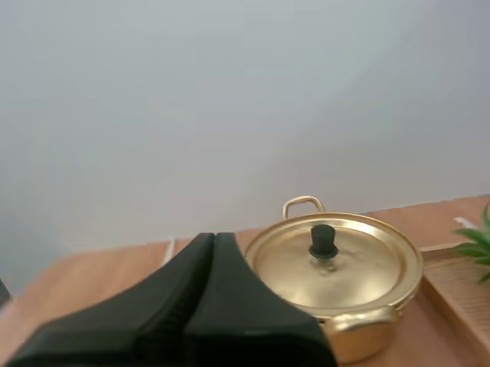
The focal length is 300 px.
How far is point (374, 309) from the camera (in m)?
0.202
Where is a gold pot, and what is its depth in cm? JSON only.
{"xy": [346, 267], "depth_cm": 27.3}
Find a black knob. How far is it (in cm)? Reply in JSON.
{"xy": [322, 248], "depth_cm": 28.9}
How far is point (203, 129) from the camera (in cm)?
45.7
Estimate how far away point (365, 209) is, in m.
0.510
